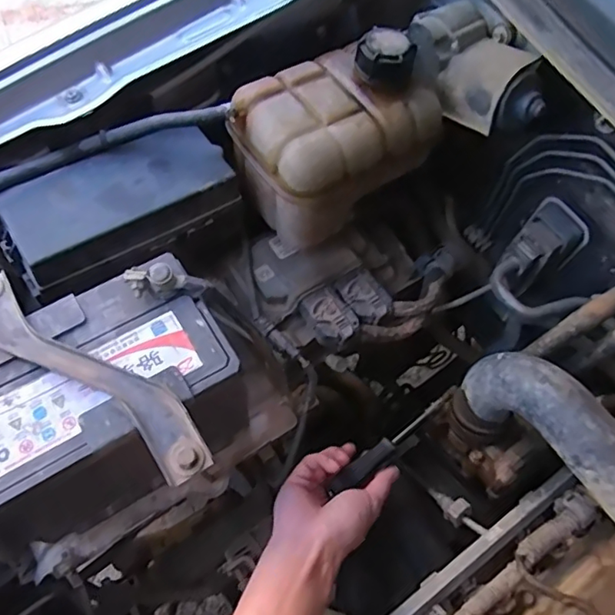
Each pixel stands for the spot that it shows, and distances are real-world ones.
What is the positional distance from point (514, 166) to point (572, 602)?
1.443 ft

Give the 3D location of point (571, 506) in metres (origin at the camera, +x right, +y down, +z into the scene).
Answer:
(0.264, 0.199, 0.551)

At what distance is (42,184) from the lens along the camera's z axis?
1.667ft

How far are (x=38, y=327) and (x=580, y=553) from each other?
562 mm

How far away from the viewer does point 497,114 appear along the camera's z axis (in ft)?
1.80

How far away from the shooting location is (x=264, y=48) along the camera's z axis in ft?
1.93

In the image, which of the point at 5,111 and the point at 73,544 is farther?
the point at 73,544

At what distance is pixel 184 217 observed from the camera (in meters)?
0.54

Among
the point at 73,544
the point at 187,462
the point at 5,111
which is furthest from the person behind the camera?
the point at 73,544

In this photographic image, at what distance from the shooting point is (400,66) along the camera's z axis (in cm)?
53.1

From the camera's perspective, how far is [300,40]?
0.61 meters

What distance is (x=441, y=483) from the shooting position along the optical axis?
0.64 meters

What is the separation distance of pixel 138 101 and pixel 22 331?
258mm

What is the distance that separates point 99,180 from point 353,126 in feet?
0.79

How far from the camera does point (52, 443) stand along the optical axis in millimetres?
392

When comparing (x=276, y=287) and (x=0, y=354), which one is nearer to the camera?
(x=0, y=354)

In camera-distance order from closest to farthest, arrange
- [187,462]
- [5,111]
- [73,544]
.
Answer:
[187,462] → [5,111] → [73,544]

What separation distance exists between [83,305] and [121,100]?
21.4 cm

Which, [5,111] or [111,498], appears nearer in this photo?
[5,111]

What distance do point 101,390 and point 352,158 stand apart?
0.30 metres

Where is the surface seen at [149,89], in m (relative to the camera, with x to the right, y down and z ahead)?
(-0.155, -0.214, 0.544)

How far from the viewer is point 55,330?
426mm

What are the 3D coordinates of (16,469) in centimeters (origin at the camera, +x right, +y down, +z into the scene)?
(-20.2, 11.2, 38.3)
